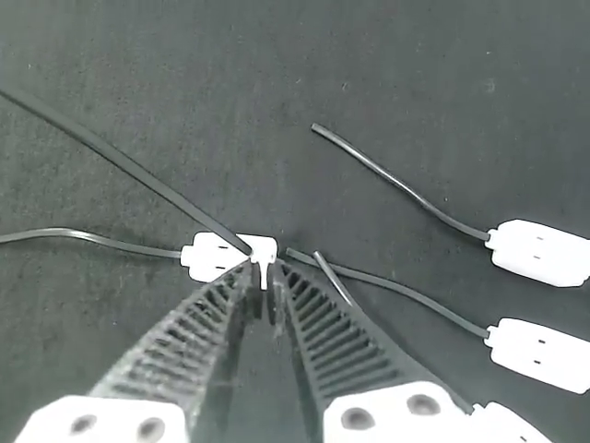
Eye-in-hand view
Operator: camera to the point at x=455, y=252 distance pls
Roughly is fine.
Robot: 0.26 meters
Operator: Are the camera and the point at x=584, y=274 separated by more than 0.2 meters? Yes or no?
Robot: yes
Operator: I'm trying to tell which is farther from the camera, the point at x=431, y=413 or the point at x=84, y=197.
Robot: the point at x=84, y=197
